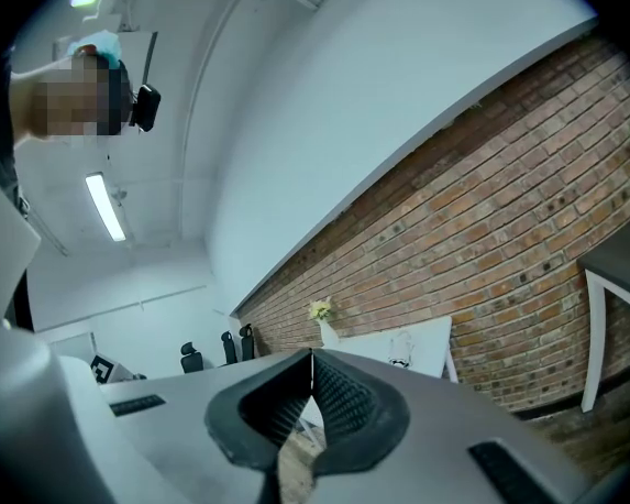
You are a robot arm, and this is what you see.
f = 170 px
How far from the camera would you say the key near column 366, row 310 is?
I can't find the key in this picture.
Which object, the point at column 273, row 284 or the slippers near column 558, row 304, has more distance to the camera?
I can't tell, because I don't see any slippers.
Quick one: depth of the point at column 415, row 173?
Maybe 610 millimetres.
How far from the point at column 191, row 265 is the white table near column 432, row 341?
My estimate is 3399 millimetres.
